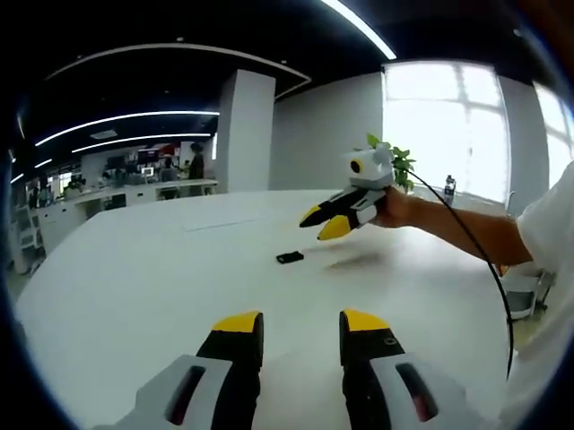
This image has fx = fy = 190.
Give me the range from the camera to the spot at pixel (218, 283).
19.7 cm.

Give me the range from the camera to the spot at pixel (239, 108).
266.9 cm.

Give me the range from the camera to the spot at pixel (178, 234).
33.3 cm.

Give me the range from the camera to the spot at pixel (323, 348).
12.8 cm.

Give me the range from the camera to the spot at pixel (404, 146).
203.0 cm.

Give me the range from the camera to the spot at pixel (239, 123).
275.9 cm.

